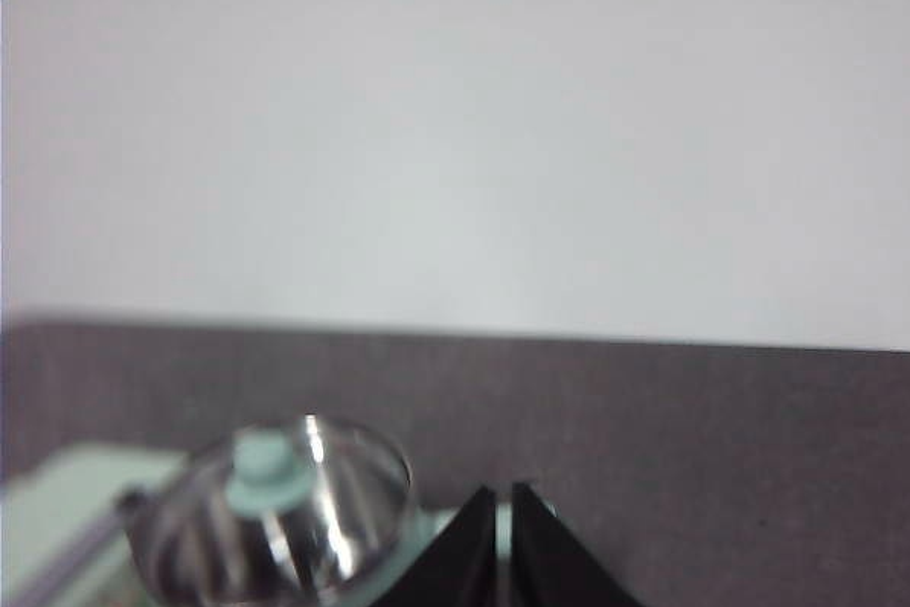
I need to point straight at the lid near 215,552. How much left/right, how much up/down? [centimetres]
It needs 17.7 centimeters to the left and 20.4 centimeters down.
Looking at this photo, what's the depth of the lid near 215,552? [centimetres]
Around 42.9 centimeters.
